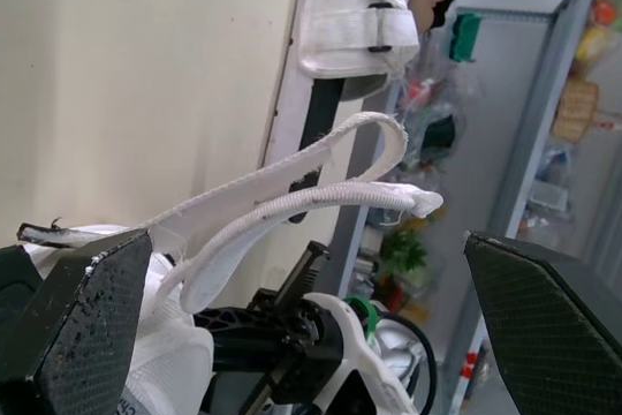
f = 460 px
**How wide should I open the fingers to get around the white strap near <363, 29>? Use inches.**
About 1.0 in.

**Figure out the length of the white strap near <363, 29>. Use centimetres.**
About 6.5 cm.

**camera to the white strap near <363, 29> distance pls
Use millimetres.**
About 298 mm.

